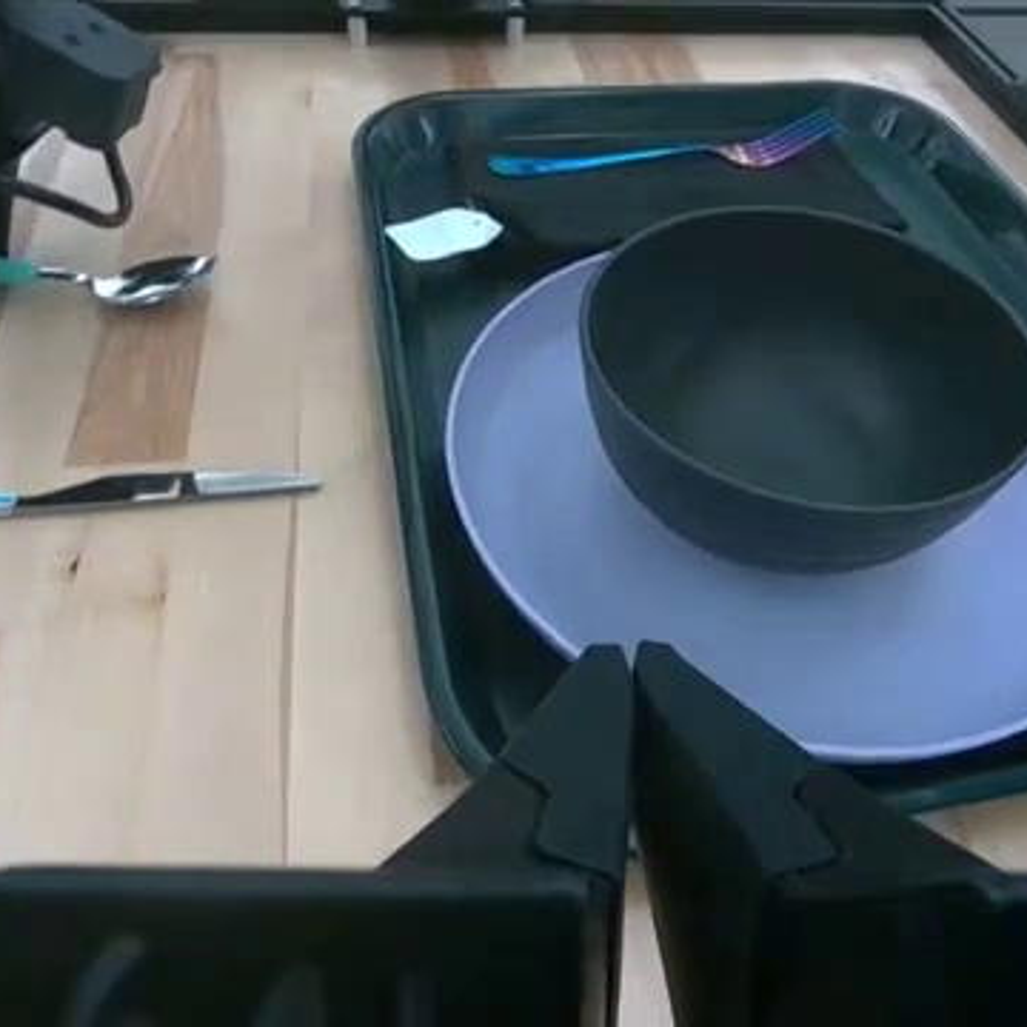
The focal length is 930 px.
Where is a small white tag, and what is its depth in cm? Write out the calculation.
Pixel: (460, 229)
Edges: (402, 246), (495, 220)
Size in pixels = √((495 − 402)² + (246 − 220)²) = 97 px
Real size ≈ 4.8 cm
Depth = focal length × real size / size in pixels = 930 × 4.8 / 97 = 46.0 cm
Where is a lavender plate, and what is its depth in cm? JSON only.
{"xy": [905, 660], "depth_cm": 30.5}
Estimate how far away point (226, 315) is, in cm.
42.2
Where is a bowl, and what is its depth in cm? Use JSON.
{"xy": [814, 383], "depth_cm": 35.2}
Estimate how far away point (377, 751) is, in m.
0.29
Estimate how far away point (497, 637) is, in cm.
30.8
